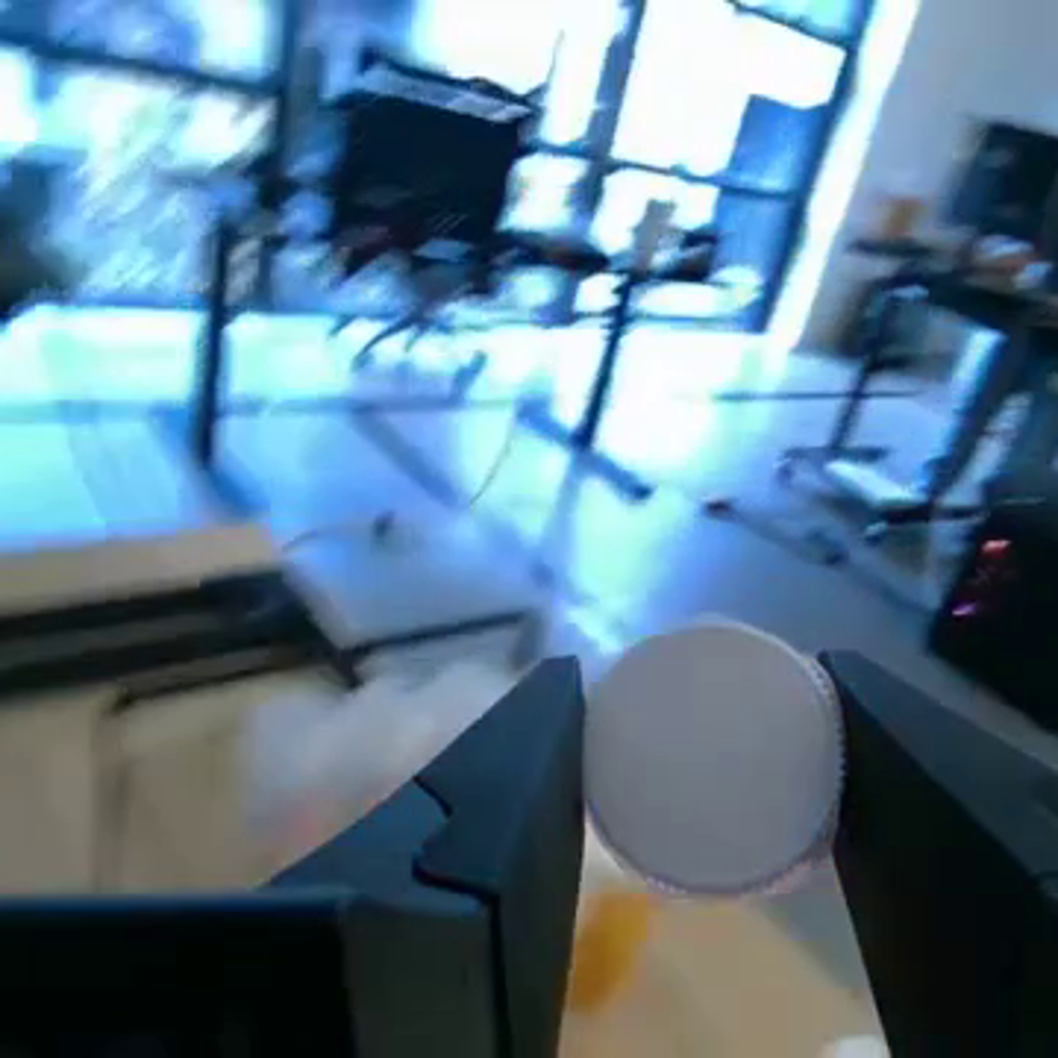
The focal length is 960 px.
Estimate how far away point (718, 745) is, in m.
0.095
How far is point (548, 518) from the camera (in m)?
2.906
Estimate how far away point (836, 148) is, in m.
4.447
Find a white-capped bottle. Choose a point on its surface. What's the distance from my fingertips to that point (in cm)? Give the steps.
Where the fingertips would meet: at (711, 698), depth ≈ 10.9 cm
White-capped bottle: at (715, 756), depth ≈ 9.5 cm
Forward = object depth − fingertip depth = 9.5 − 10.9 = -1.4 cm
Right of the fingertips ≈ -0.1 cm
Down from the fingertips ≈ 0.3 cm
Total distance = √(forward² + right² + down²) = √((-1.4)² + (-0.1)² + 0.3²) = 1.4 cm
